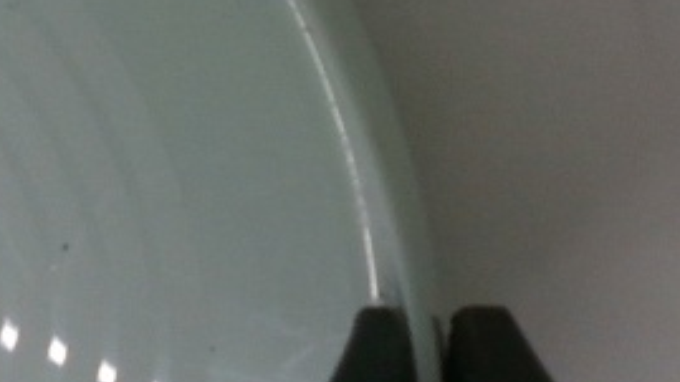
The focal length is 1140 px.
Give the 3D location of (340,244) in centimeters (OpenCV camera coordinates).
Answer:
(0.0, 0.6, 13.6)

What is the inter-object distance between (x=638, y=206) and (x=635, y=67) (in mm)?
17

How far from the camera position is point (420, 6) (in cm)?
13.1

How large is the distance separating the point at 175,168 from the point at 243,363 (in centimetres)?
2.6

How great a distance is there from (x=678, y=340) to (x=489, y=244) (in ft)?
0.08

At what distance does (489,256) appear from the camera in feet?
0.46

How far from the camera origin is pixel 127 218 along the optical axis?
144mm

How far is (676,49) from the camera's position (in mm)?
124

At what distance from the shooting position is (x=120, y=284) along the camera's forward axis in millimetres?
148

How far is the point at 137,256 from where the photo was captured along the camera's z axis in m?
0.15

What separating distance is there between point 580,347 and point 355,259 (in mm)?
30

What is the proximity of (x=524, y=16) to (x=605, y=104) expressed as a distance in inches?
0.53

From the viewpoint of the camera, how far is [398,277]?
0.14m

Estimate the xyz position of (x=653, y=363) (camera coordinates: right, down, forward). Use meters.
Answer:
(0.038, 0.020, 0.138)

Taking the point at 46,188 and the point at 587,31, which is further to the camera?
the point at 46,188

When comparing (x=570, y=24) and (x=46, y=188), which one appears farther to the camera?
(x=46, y=188)

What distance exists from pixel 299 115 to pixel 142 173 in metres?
0.02

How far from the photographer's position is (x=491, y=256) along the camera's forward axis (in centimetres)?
14.0

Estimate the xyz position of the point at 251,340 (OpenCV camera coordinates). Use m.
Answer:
(-0.011, 0.018, 0.145)

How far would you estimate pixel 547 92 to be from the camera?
5.12 inches
